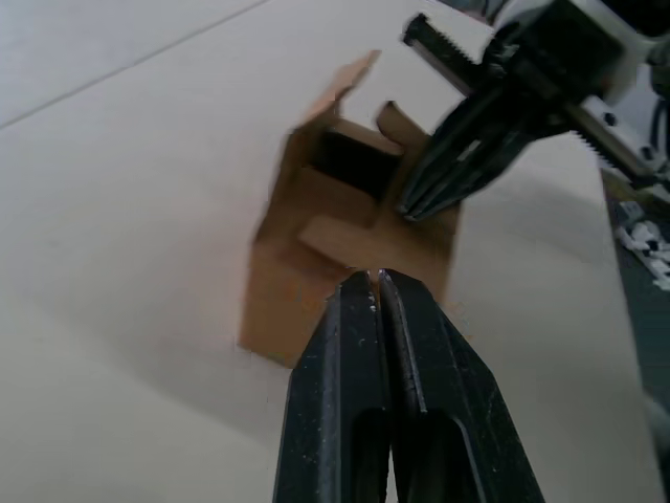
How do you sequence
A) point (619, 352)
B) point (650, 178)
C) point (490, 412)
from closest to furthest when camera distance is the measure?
point (490, 412), point (650, 178), point (619, 352)

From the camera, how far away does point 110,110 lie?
25.7 centimetres

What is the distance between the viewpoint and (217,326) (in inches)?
7.10

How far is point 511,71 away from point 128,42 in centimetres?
28.5

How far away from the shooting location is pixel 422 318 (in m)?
0.07

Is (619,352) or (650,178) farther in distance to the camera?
(619,352)

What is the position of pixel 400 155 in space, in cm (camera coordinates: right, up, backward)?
(2.7, 3.9, -16.9)

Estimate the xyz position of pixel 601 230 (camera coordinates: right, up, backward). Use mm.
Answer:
(225, 17, -343)

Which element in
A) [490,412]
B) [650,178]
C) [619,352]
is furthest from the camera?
[619,352]

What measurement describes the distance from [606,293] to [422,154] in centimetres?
21.0

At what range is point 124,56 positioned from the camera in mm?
296

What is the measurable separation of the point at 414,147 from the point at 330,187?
0.130ft

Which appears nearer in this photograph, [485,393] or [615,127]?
[485,393]

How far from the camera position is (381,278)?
0.09 m

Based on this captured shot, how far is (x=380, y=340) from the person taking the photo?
6.8 centimetres

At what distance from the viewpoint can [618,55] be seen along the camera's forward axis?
159 mm

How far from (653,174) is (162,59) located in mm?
317

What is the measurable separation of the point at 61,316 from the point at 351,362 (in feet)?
0.51

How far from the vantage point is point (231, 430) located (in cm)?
15.6

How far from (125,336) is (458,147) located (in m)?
0.16

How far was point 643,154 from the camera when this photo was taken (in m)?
0.15

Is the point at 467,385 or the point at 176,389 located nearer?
the point at 467,385

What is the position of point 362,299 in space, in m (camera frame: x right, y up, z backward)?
(0.005, -0.009, -0.078)
